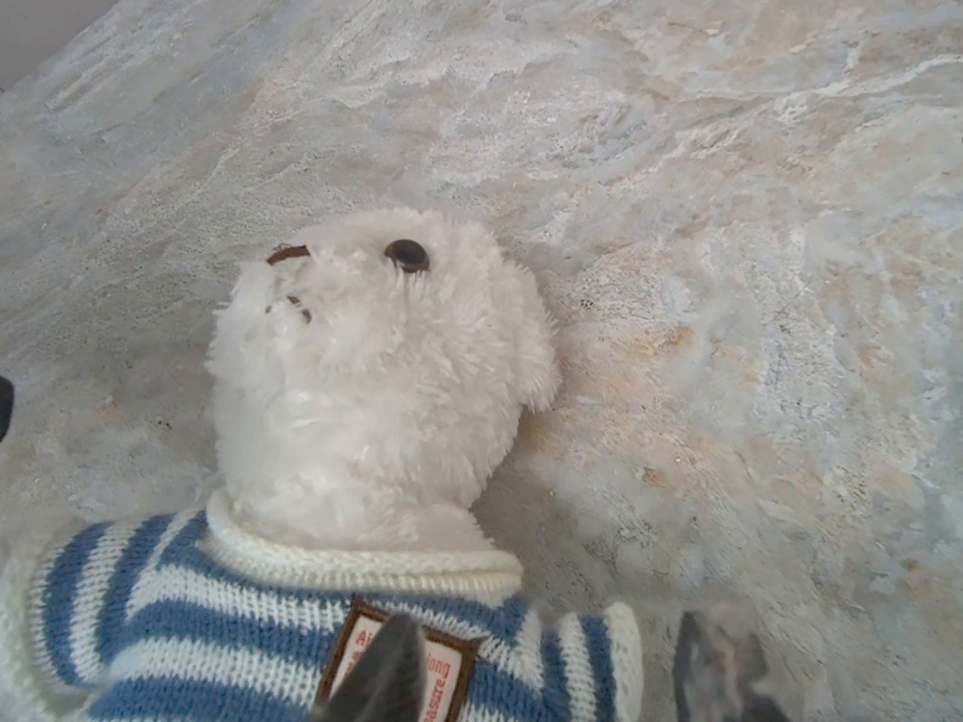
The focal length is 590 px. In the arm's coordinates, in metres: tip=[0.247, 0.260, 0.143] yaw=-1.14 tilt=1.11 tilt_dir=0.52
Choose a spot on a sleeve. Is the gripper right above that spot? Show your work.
Sleeve: pixel (602, 661)
Where the gripper would land: (578, 696)
Gap right in the picture ≈ 0.006 m
Gap up in the picture ≈ 0.007 m
Picture right, in the arm's axes = (cos(yaw), sin(yaw)) = (cos(-1.14), sin(-1.14)) = (0.418, -0.909)
Picture up, in the arm's axes = (-sin(yaw), cos(yaw)) = (0.909, 0.418)
Move = gap right × picture right + gap up × picture up = 0.006 × (0.418, -0.909) + 0.007 × (0.909, 0.418) = (0.009, -0.003) m
Goal = tip + move = (0.247, 0.260) + (0.009, -0.003) = (0.256, 0.257) m
Distance to move = √(0.009² + (-0.003)²) = 0.009 m
Lined up (within 0.02 m)? 0.009 < 0.02, so yes
